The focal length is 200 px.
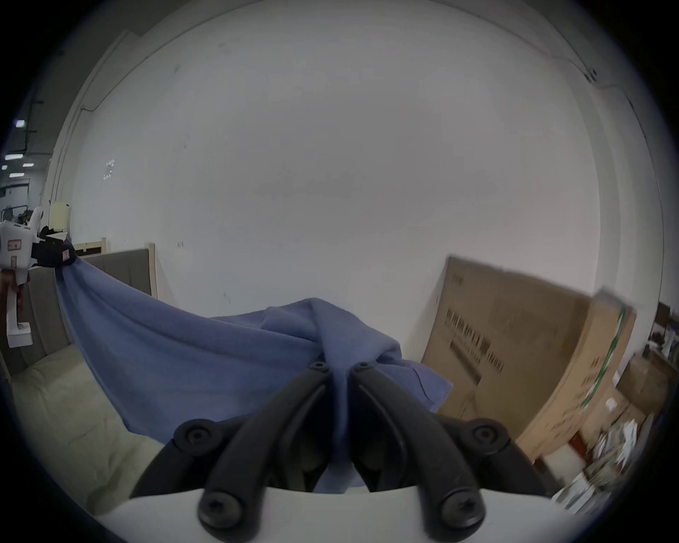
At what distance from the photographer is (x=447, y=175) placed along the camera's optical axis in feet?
2.189

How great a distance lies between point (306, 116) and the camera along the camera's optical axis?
27.20 inches

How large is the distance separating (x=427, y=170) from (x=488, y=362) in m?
0.696

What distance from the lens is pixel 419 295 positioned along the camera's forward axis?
0.770 m

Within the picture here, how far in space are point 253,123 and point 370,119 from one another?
53.6 centimetres

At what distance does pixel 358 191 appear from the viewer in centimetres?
72.7

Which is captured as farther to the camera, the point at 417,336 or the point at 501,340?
the point at 417,336

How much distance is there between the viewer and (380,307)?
2.610 feet

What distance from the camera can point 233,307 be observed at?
2.850 feet

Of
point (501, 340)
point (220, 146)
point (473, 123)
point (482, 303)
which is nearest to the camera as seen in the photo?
point (501, 340)

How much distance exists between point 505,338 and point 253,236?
36.90 inches

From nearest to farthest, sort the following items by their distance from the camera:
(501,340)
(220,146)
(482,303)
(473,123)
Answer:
(501,340)
(482,303)
(473,123)
(220,146)

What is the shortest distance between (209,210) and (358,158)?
2.361 feet

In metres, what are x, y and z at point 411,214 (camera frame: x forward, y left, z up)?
(0.718, -0.275, 0.218)

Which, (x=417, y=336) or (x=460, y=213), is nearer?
(x=460, y=213)

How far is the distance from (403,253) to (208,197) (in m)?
0.930

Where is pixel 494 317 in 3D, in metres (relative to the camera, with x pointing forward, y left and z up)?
(0.410, -0.403, -0.119)

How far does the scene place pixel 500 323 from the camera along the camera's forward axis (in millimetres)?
381

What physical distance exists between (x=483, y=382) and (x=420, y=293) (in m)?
0.441

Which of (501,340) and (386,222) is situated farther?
(386,222)

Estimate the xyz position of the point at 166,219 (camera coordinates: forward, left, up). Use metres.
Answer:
(0.835, 0.982, 0.300)

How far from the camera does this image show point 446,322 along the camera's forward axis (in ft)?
2.278

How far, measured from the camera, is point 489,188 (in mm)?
646
